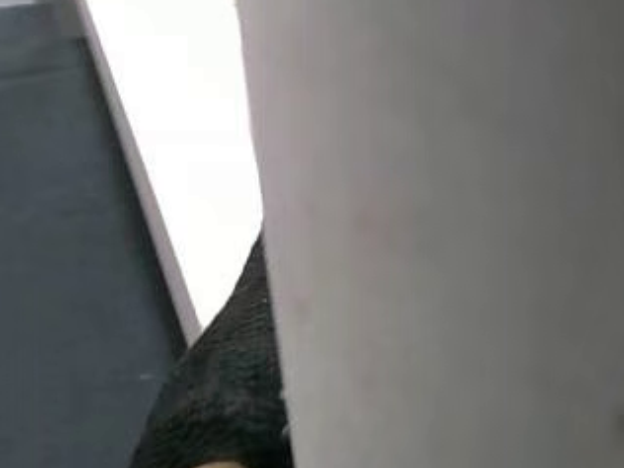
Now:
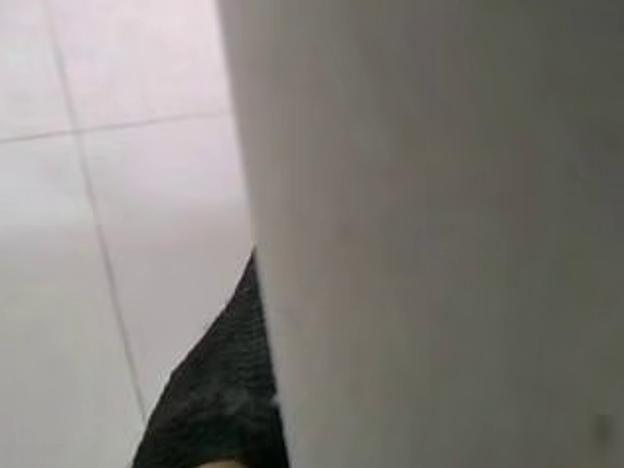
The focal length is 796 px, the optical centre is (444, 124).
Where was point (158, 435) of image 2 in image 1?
on the gripper
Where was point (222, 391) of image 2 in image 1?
on the gripper
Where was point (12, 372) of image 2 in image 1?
out of view
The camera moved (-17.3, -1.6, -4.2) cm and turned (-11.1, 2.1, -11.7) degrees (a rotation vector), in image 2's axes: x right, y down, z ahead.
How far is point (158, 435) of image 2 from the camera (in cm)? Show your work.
In image 1: it moves with the camera, so can't triangulate
Depth by eye ≈ 6.6 cm
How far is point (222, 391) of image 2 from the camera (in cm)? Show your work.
In image 1: it moves with the camera, so can't triangulate
Depth by eye ≈ 6.7 cm
